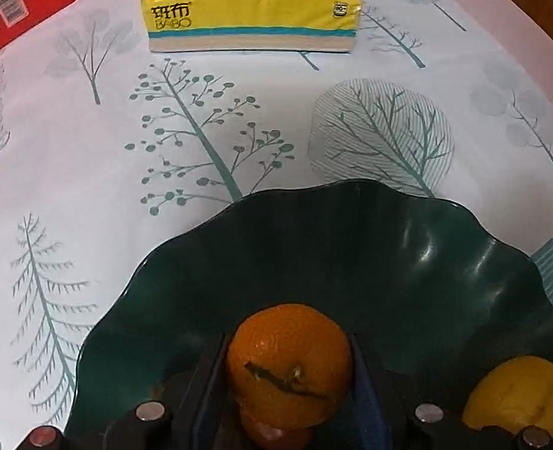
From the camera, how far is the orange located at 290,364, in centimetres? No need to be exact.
9 centimetres

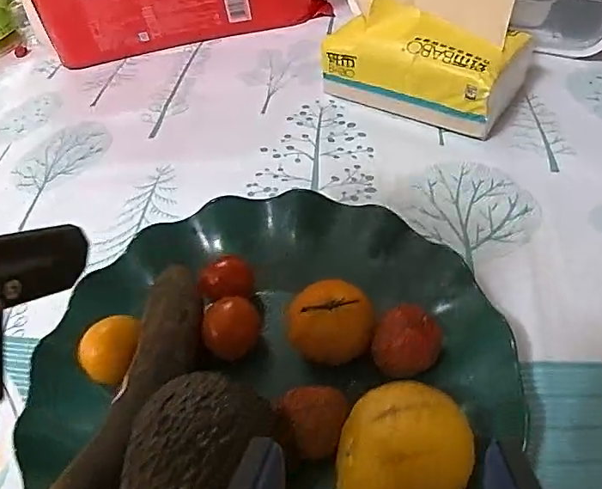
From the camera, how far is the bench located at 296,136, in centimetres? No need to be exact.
37 centimetres

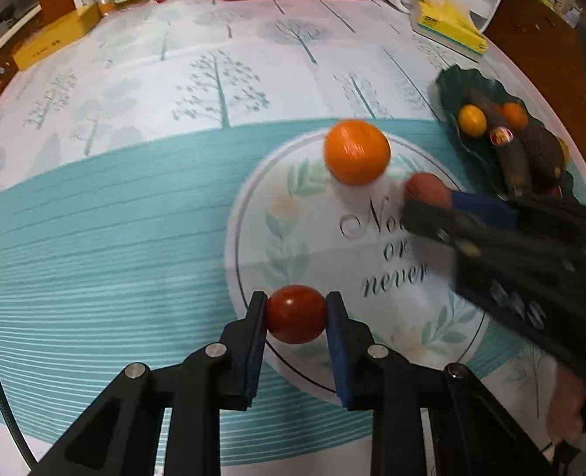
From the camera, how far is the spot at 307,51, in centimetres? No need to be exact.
24 centimetres

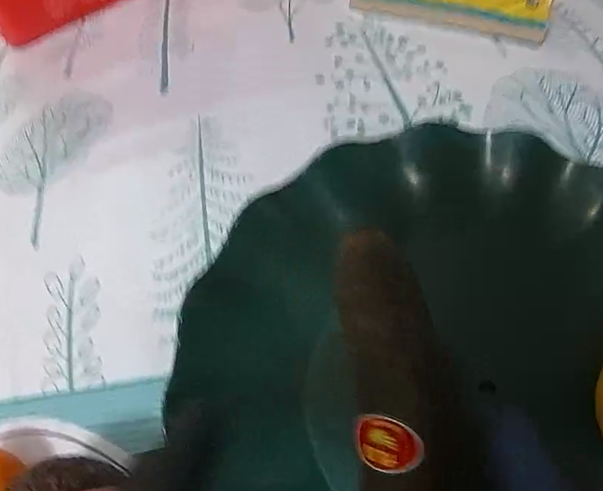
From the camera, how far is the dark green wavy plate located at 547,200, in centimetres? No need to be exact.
19 centimetres

